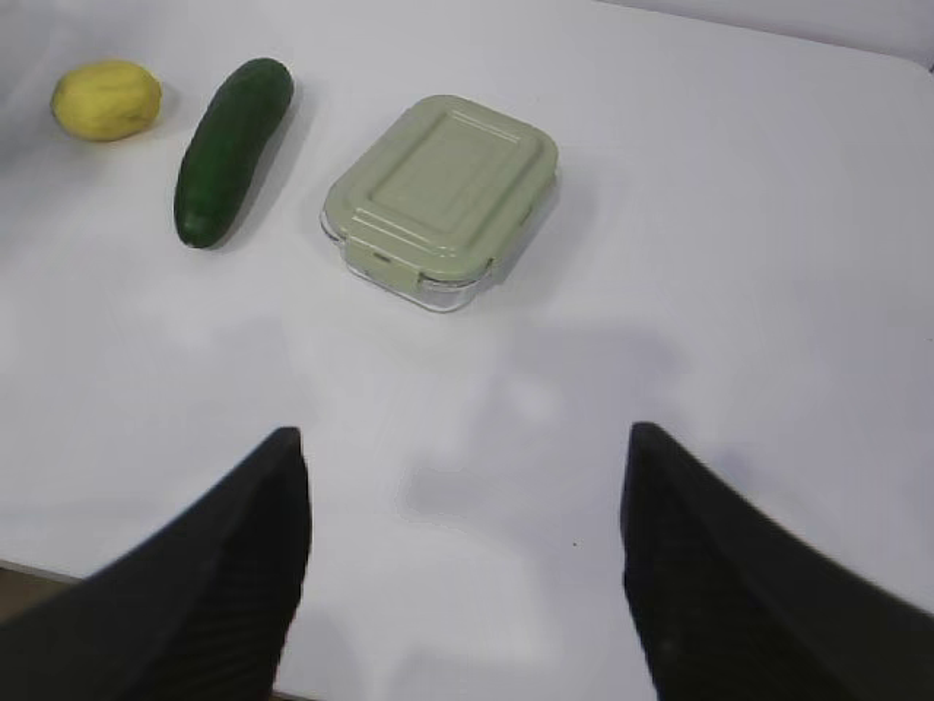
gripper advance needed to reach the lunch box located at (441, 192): 29.7 cm
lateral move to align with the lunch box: 0.7 cm to the left
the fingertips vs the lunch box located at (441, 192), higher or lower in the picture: lower
